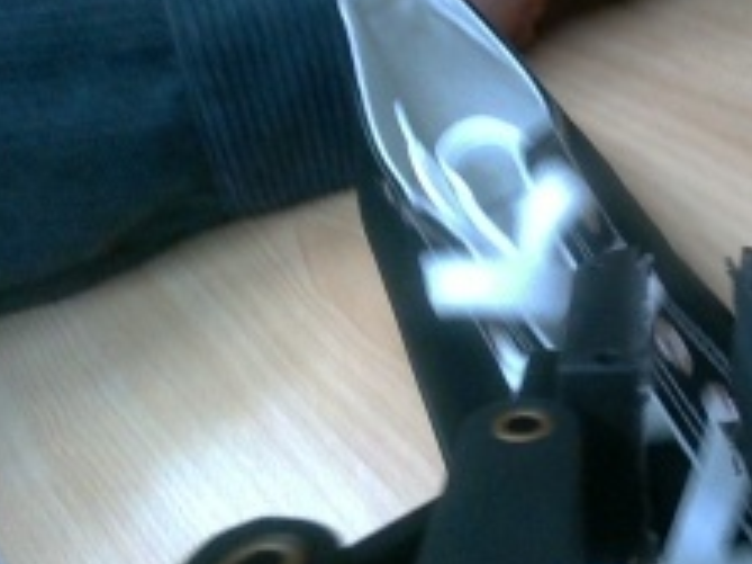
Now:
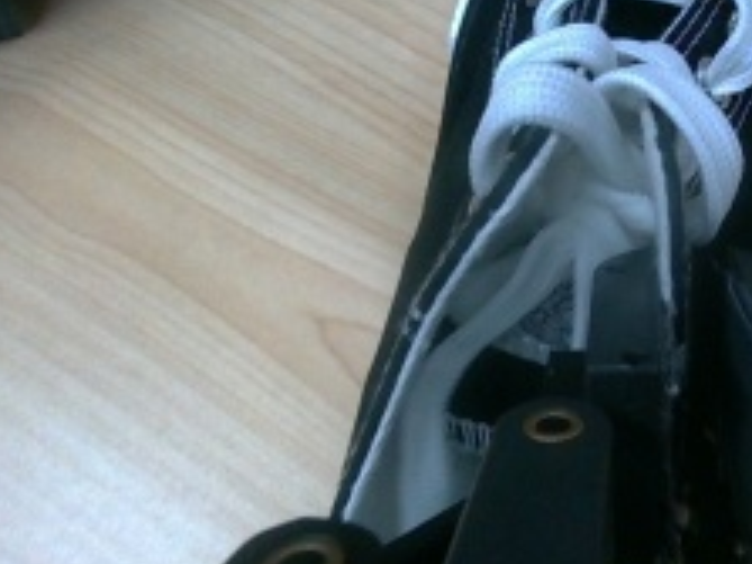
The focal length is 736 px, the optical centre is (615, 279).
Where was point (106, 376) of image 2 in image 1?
[387, 467]
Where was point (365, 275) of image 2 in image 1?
hidden
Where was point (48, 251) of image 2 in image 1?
[357, 359]
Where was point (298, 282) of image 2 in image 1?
hidden
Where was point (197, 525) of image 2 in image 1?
out of view
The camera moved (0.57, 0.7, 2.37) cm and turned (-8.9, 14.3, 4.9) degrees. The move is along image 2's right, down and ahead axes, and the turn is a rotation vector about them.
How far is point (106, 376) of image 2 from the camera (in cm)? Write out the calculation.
Same point in image 1: (387, 467)
Lens distortion: small
Without the rotation = (387, 467) rotated by (8.9, -14.3, -4.9) degrees = (189, 391)
Disparity in x = 189 - 106 = 83 px
Pixels from centre = 189 - 615 = -426 px
Depth = (focal length * move right - pixels from centre * move ahead) / disparity = (736 * 0.57 - (-426) * 2.37) / 83 = (419.52 - (-1009.62)) / 83 = 1429.14 / 83 = 17.2 cm
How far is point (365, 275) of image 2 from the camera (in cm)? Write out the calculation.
Same point in image 1: hidden, so can't triangulate
Depth ≈ 17.4 cm
